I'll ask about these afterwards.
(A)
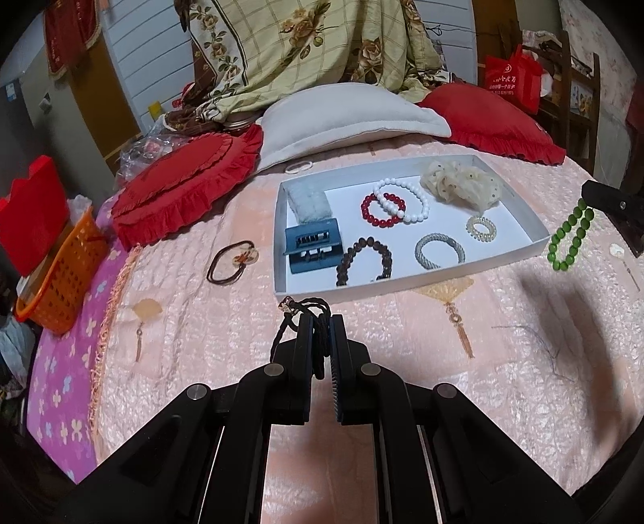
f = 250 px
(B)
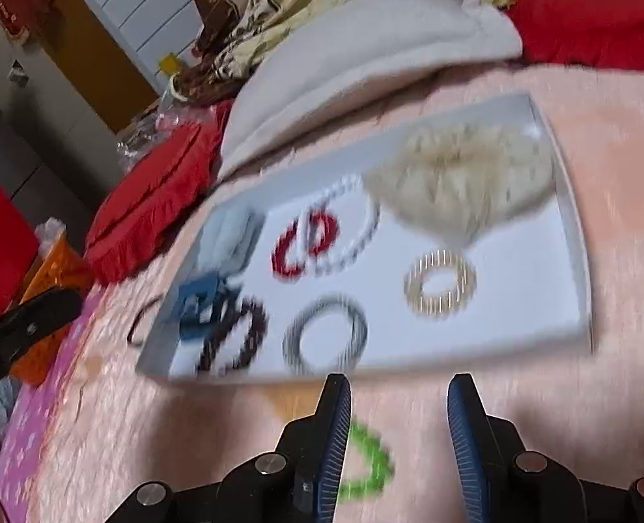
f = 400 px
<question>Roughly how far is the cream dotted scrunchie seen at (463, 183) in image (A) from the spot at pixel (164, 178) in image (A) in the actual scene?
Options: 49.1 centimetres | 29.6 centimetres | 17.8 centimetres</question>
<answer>49.1 centimetres</answer>
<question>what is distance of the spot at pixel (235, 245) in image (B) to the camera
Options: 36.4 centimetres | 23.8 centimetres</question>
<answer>36.4 centimetres</answer>
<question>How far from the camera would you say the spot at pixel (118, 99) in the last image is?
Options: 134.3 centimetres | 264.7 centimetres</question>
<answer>134.3 centimetres</answer>
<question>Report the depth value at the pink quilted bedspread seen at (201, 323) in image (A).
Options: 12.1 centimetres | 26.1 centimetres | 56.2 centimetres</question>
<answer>26.1 centimetres</answer>
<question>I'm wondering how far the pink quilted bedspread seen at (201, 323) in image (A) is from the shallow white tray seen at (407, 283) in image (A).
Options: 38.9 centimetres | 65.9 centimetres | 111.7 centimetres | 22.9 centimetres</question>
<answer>22.9 centimetres</answer>
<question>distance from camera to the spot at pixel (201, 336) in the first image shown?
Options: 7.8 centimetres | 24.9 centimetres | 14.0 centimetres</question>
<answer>24.9 centimetres</answer>
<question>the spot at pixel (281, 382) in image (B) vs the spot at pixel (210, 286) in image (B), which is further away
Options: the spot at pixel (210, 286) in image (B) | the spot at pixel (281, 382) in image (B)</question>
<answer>the spot at pixel (210, 286) in image (B)</answer>
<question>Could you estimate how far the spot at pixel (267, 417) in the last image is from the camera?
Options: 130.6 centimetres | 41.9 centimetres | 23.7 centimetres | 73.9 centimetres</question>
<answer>23.7 centimetres</answer>
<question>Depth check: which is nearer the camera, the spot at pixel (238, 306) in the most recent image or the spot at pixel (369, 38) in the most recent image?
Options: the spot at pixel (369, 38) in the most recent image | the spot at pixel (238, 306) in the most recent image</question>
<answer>the spot at pixel (238, 306) in the most recent image</answer>
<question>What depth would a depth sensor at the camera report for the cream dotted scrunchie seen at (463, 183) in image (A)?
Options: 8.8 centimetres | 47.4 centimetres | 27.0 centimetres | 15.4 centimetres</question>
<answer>27.0 centimetres</answer>
